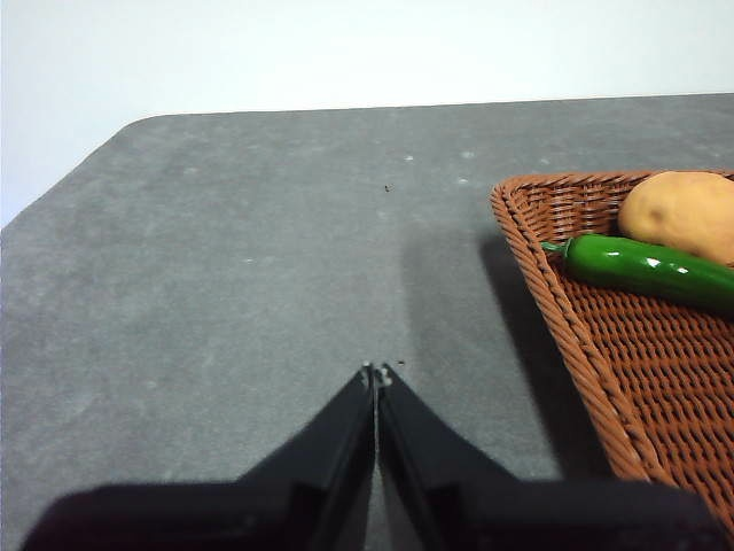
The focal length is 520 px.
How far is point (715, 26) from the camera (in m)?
0.682
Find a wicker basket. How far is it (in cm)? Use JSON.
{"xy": [551, 288], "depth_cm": 26.2}
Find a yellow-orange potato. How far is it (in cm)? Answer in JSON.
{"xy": [682, 211], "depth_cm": 31.2}
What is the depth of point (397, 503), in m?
0.097
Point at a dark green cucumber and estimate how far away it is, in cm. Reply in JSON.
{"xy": [642, 268], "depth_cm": 31.4}
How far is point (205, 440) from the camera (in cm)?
26.1
